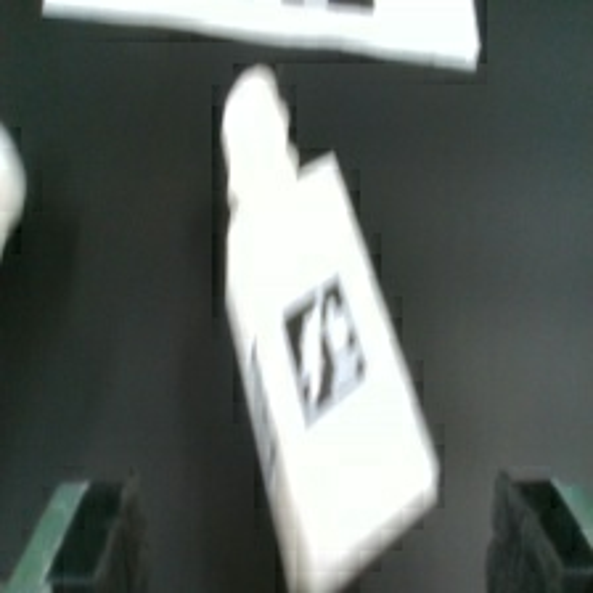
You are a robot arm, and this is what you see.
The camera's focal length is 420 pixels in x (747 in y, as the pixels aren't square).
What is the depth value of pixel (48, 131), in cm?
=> 17.8
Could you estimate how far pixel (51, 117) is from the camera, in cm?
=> 18.1
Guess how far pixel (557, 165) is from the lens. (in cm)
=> 19.0
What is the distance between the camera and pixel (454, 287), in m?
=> 0.165
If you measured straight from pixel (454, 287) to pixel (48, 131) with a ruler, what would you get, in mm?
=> 172
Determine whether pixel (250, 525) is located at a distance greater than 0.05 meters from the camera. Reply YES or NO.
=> YES
